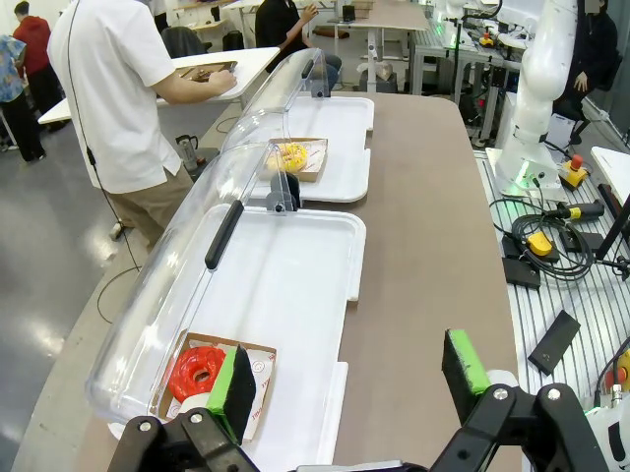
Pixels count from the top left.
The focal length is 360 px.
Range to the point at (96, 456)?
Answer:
About 357 mm.
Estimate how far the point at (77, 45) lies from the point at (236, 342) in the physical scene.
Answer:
About 813 mm.
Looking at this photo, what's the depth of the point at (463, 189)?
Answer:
About 699 mm.
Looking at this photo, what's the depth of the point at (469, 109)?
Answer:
About 2422 mm.
